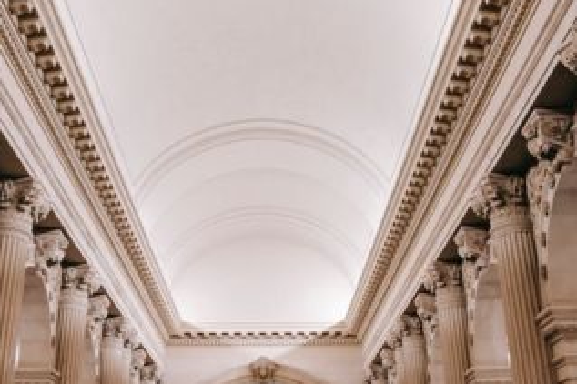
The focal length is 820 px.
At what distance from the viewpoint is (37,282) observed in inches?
482

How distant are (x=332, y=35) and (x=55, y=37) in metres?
6.09

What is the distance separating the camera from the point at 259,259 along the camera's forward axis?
2614 cm

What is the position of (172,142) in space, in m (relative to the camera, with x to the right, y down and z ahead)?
(-2.58, -1.09, 17.94)

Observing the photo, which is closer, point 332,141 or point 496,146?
point 496,146

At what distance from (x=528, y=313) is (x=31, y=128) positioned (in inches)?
265

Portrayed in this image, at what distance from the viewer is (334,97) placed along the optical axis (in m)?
17.1

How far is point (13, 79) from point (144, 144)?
7.09 m

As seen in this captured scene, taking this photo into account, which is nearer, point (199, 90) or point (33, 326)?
point (33, 326)

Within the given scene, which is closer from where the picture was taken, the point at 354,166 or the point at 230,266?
the point at 354,166

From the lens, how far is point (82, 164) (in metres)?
13.0

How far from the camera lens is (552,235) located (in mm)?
10136

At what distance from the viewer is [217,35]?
594 inches

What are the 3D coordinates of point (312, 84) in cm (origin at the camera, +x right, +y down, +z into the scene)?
(48, -223, 1692)

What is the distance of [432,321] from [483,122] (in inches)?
241

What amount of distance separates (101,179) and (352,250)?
431 inches

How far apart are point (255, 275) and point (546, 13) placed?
1847 cm

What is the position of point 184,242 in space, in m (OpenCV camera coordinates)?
(-2.99, 1.46, 23.49)

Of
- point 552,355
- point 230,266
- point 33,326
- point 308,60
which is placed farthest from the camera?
point 230,266

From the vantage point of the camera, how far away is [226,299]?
26.0 metres

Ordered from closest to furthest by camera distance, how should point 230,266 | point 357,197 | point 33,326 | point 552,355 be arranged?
1. point 552,355
2. point 33,326
3. point 357,197
4. point 230,266

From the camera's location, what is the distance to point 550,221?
33.0 ft

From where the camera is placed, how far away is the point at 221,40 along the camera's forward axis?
603 inches
